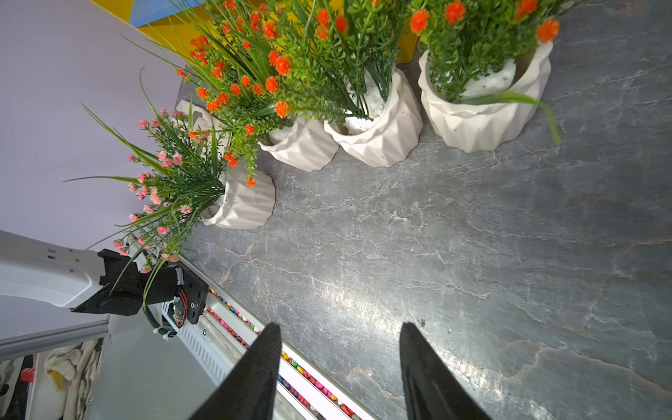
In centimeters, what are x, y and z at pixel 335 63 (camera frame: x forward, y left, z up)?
(16.1, 0.1, 8.9)

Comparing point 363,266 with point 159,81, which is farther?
point 159,81

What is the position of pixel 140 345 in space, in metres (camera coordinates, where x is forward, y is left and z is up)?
(0.533, 0.448, -0.298)

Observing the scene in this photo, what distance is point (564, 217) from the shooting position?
194 mm

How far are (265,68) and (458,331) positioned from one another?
0.924 feet

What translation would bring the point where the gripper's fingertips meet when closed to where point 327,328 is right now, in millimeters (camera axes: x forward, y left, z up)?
(198, 14, -94)

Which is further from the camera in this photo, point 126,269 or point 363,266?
point 126,269

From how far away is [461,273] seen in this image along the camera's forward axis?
0.226 metres

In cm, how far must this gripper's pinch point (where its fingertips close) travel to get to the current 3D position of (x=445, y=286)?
17.4

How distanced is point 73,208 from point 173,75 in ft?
1.222

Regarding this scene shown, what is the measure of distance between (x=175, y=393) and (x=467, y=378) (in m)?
0.512

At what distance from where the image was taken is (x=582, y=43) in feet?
0.660

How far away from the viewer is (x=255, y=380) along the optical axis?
0.069 m

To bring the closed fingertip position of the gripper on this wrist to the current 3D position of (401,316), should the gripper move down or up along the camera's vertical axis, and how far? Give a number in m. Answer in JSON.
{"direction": "down", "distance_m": 0.061}

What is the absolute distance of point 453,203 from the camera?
9.35 inches

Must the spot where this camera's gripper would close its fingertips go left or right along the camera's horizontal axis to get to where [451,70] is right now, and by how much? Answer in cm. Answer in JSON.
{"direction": "right", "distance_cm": 6.8}

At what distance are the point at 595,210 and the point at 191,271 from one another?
0.578 metres

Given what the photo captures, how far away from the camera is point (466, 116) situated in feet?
0.574

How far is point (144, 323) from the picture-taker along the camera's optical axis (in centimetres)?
53.6

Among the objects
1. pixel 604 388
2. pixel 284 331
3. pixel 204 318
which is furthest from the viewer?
pixel 204 318

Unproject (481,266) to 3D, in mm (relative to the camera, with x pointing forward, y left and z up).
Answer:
(218, -133, -54)

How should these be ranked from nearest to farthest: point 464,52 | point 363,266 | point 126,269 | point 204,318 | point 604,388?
point 464,52 < point 604,388 < point 363,266 < point 126,269 < point 204,318

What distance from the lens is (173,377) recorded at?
0.451m

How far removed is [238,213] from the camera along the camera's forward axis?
1.067ft

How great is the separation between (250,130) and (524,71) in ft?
0.676

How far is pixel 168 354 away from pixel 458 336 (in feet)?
1.777

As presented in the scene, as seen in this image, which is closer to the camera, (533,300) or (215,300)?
(533,300)
